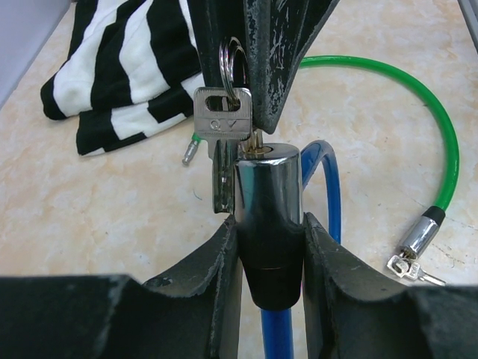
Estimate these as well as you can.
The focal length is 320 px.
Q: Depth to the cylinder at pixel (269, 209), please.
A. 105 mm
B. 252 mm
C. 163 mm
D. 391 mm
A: A.
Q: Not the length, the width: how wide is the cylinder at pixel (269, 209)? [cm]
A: 2.3 cm.
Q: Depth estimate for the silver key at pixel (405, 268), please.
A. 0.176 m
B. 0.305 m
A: B.
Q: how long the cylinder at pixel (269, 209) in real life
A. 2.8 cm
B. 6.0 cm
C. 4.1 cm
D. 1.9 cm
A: B.
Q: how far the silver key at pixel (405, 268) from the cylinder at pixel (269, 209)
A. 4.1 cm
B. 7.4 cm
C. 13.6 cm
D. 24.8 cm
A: D.
